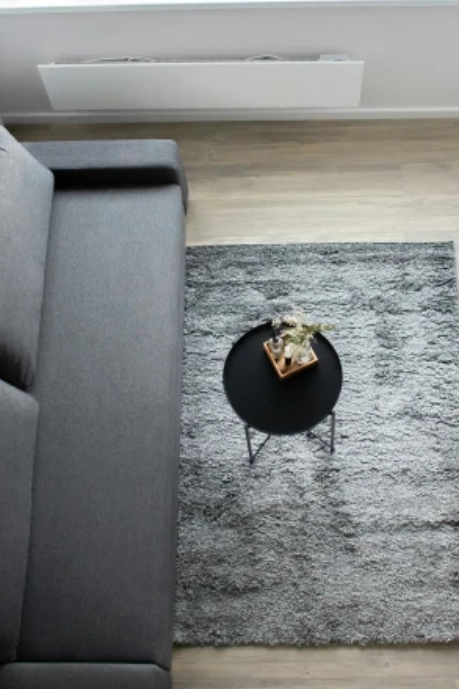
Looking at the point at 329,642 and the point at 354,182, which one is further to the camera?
the point at 354,182

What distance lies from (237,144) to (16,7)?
1103 millimetres

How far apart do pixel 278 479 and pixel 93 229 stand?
1181 millimetres

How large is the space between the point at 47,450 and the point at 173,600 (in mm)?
654

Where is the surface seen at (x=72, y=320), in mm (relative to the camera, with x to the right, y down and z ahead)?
(-564, -89, 3102)

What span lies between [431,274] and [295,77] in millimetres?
1010

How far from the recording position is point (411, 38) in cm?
343

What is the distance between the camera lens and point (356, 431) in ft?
10.9

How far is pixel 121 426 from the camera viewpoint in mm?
2939

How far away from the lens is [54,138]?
389cm

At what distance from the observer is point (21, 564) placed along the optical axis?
8.99 feet

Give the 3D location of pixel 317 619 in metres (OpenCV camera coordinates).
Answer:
(0.32, 0.98, 3.10)

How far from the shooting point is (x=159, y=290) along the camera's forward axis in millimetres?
3130

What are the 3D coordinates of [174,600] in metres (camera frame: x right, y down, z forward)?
(-0.19, 0.90, 3.06)

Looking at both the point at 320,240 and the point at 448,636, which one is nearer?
the point at 448,636

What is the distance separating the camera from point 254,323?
11.4 feet

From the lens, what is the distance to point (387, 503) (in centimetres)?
323

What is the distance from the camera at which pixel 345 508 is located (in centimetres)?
323

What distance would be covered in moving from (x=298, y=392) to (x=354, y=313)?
2.06 feet

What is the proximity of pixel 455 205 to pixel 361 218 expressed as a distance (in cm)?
42

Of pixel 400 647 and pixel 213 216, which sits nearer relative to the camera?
pixel 400 647
